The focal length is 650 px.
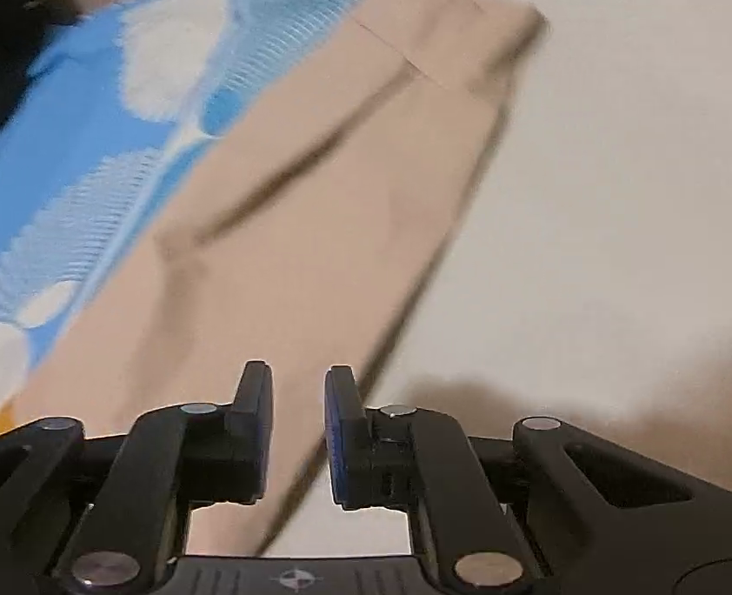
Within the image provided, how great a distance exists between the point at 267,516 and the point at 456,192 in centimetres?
14.3

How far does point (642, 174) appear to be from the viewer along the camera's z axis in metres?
0.215

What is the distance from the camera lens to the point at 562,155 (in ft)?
0.779

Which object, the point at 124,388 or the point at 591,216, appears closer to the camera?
the point at 591,216

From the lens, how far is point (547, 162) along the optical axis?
0.240m

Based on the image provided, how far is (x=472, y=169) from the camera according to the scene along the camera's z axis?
25.7 centimetres

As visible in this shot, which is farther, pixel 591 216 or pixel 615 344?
pixel 591 216

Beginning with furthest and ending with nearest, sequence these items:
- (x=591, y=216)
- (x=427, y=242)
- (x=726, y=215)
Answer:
(x=427, y=242) > (x=591, y=216) > (x=726, y=215)

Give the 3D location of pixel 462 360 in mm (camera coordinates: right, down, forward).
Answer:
(33, 22, 219)

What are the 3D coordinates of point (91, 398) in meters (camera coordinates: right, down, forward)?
(-0.130, 0.051, 0.289)

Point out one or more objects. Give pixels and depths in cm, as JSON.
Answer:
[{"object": "beige sleeve", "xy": [305, 183], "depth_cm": 30.2}]

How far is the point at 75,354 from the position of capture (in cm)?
31.6

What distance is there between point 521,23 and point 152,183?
23.7cm

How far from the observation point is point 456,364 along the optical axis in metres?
0.219

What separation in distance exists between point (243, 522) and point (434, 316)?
0.334ft

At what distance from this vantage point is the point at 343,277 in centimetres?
26.3

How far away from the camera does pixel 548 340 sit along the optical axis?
20.6cm

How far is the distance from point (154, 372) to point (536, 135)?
19.6cm
